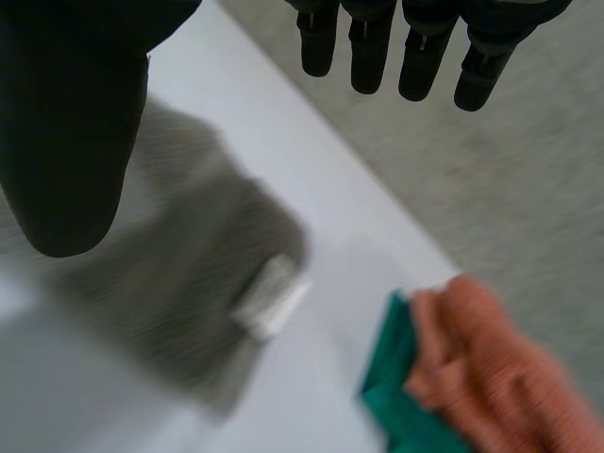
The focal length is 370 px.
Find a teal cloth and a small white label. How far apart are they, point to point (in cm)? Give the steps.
Teal cloth: at (396, 377), depth ≈ 28.5 cm
Small white label: at (272, 297), depth ≈ 30.0 cm
Difference in the image plane ≈ 11.4 cm
Depth difference = 30.0 − 28.5 = 1.5 cm
Total distance = √(difference in the image plane² + depth difference²) = √(11.4² + 1.5²) = 11.5 cm
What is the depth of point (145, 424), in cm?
18.7
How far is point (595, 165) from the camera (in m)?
0.531
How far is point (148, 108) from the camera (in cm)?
33.7
